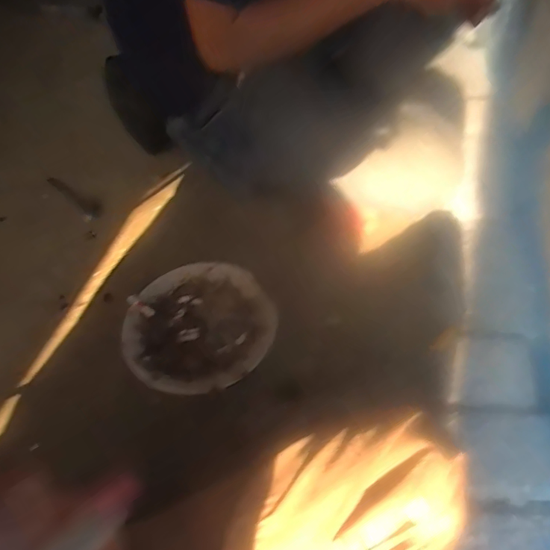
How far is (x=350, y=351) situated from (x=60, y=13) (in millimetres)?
1040

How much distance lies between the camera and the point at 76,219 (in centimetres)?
81.0

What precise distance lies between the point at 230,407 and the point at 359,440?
252 millimetres

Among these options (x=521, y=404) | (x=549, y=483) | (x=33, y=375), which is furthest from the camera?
(x=33, y=375)

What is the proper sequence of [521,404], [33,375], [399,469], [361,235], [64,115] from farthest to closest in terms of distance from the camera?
[64,115] → [361,235] → [33,375] → [521,404] → [399,469]

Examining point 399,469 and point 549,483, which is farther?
point 549,483

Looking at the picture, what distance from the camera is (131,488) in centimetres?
55.7

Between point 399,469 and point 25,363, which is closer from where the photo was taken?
point 399,469

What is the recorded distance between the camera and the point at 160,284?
2.275 feet

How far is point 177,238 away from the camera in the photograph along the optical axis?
2.547 feet

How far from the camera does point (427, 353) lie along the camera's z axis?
2.060ft

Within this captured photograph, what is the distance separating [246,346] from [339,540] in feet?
1.025

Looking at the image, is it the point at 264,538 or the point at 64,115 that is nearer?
the point at 264,538

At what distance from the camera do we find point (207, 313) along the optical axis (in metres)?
0.671

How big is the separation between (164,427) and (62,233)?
1.216ft

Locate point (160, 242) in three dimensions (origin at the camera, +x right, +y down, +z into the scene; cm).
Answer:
(-17.0, -4.6, 77.1)

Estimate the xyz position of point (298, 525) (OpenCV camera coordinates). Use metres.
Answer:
(0.019, 0.192, 0.369)

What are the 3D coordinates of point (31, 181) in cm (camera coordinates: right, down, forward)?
(-39.4, -15.0, 85.8)

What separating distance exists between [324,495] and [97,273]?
0.486m

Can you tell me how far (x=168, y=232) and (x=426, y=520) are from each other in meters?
0.563

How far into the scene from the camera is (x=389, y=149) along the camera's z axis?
0.669 metres

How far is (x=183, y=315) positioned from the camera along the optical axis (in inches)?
26.36

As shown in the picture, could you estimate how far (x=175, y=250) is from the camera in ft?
2.527
